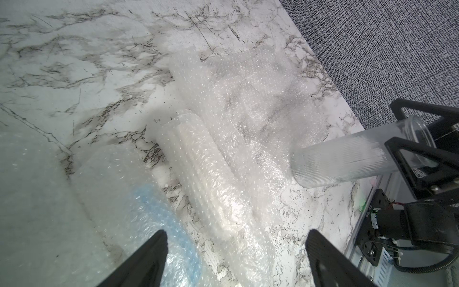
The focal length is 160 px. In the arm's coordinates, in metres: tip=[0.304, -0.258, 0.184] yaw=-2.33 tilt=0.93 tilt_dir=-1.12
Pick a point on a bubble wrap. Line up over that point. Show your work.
Bubble wrap: at (214, 189)
Spot straight below the gripper: (185, 223)
Gap right in the image ~ 0.020 m
Gap up in the image ~ 0.040 m
Image right, in the arm's axes = (cos(yaw), sin(yaw)) = (cos(-2.33), sin(-2.33)) = (-0.688, -0.725)
Image up, in the arm's axes = (-sin(yaw), cos(yaw)) = (0.725, -0.688)
Move = gap right * image right + gap up * image up = 0.020 * (-0.688, -0.725) + 0.040 * (0.725, -0.688) = (0.015, -0.042) m
New position = tip + move = (0.304, -0.258) + (0.015, -0.042) = (0.319, -0.300) m
Distance to move = sqrt(0.015**2 + (-0.042)**2) = 0.045 m
Already lined up (within 0.02 m)? 0.045 >= 0.02, so no
